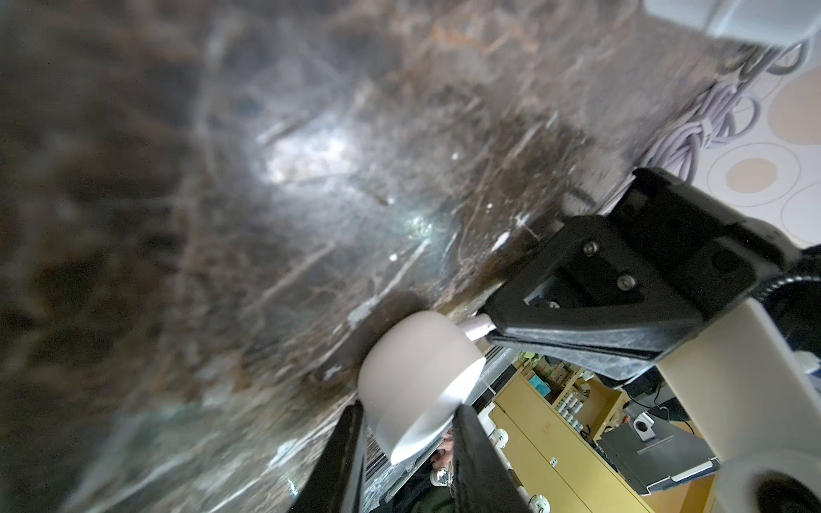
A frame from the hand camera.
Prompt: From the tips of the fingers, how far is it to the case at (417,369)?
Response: 2.7 cm

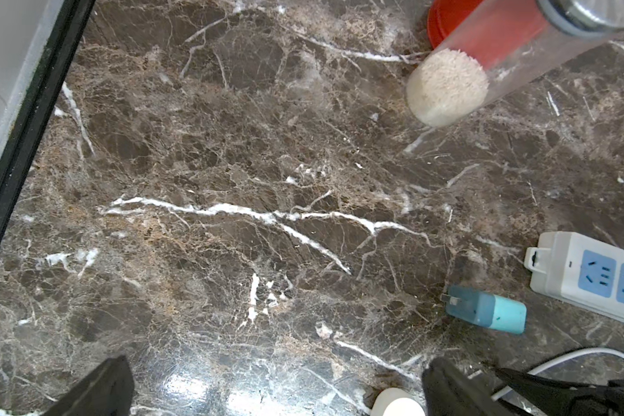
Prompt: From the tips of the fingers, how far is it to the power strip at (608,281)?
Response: 35.5 cm

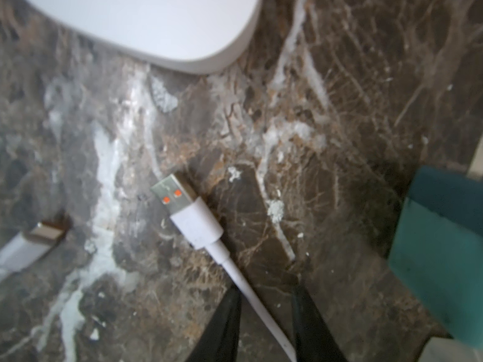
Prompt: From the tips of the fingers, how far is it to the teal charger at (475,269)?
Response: 7.5 cm

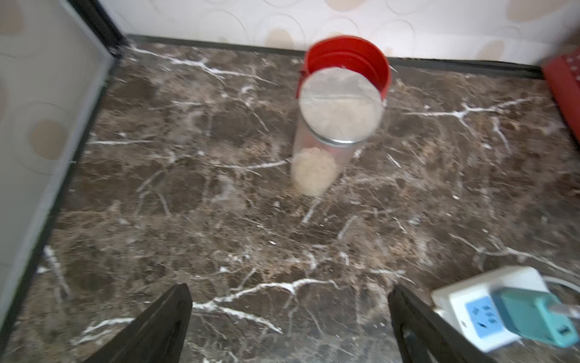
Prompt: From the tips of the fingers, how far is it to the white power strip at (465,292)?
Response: 26.7 cm

